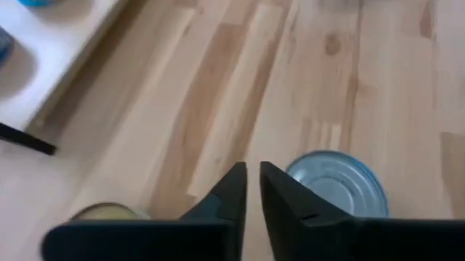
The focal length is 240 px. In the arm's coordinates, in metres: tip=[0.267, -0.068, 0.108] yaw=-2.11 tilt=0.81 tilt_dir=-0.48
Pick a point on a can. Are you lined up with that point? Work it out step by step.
Can: pixel (339, 178)
Going straight down, the gripper lands at: (254, 210)
Gap right in the image ≈ 0.070 m
Gap up in the image ≈ 0.020 m
Image right, in the arm's axes = (cos(yaw), sin(yaw)) = (cos(-2.11), sin(-2.11)) = (-0.513, -0.858)
Image up, in the arm's axes = (-sin(yaw), cos(yaw)) = (0.858, -0.513)
Move = gap right · image right + gap up · image up = 0.070 · (-0.513, -0.858) + 0.020 · (0.858, -0.513) = (-0.019, -0.070) m
Goal = tip + move = (0.267, -0.068) + (-0.019, -0.070) = (0.248, -0.138) m
Distance to move = √((-0.019)² + (-0.070)²) = 0.073 m
Lined up (within 0.02 m)? 0.073 ≥ 0.02, so no
